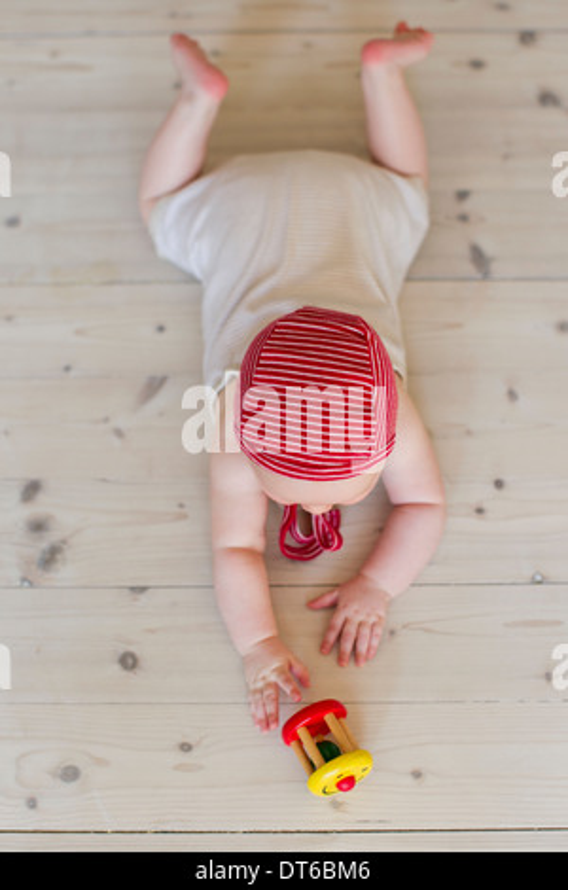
Q: Where along the depth axis is the red and white striped hat at (x=317, y=396), counting from the camera?
(A) 107.6 centimetres
(B) 190.3 centimetres
(C) 336.4 centimetres
A: (A)
Q: Quick check: width of the red and white striped hat at (x=317, y=396)?
(A) 14.4 centimetres
(B) 21.3 centimetres
(C) 31.5 centimetres
(D) 46.5 centimetres
A: (A)
Q: What length does the red toy part at (x=313, y=720) have?
(A) 11.0 centimetres
(B) 3.4 centimetres
(C) 6.1 centimetres
(D) 19.6 centimetres
A: (C)
